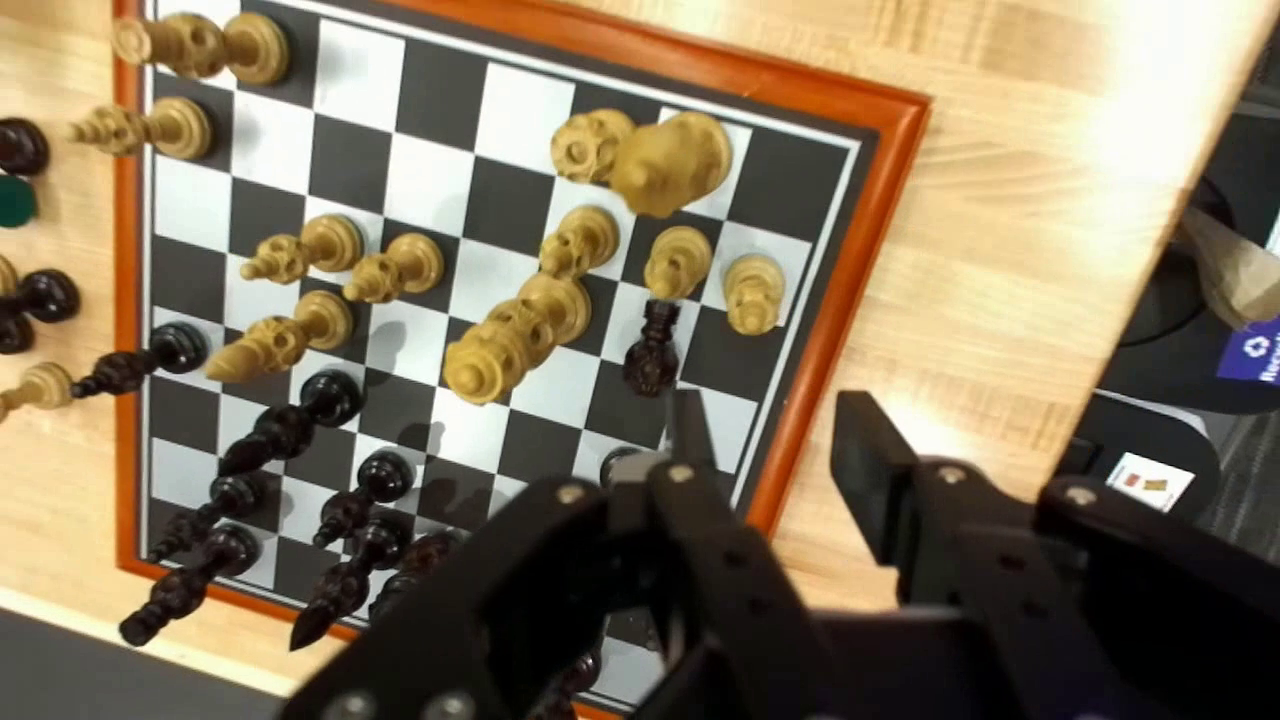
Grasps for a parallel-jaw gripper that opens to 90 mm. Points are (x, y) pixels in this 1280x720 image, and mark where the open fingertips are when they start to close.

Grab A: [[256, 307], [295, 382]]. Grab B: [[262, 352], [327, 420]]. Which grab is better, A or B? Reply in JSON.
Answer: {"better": "A", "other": "finger_hits_object"}

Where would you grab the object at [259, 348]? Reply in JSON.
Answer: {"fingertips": [[232, 310], [299, 378]]}

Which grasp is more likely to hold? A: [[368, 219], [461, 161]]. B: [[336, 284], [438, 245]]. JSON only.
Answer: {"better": "B", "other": "misses"}

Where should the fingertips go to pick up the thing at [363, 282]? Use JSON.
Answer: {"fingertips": [[376, 228], [404, 317]]}

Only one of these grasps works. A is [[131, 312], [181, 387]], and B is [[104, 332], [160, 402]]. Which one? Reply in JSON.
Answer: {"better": "B", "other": "misses"}

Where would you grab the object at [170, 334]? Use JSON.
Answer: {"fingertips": [[127, 309], [135, 422]]}

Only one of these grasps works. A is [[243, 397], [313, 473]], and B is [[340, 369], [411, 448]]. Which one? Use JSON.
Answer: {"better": "A", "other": "misses"}

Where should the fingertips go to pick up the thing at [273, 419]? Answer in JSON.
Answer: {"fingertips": [[226, 384], [322, 492]]}

